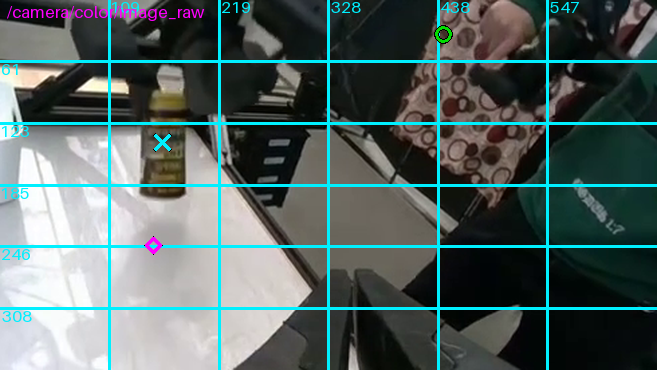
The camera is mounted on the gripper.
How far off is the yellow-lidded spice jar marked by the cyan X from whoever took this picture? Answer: 43.8 cm
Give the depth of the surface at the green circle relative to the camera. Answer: 225.6 cm
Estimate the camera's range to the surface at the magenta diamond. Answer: 45.8 cm
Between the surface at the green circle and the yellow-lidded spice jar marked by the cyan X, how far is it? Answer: 209.1 cm
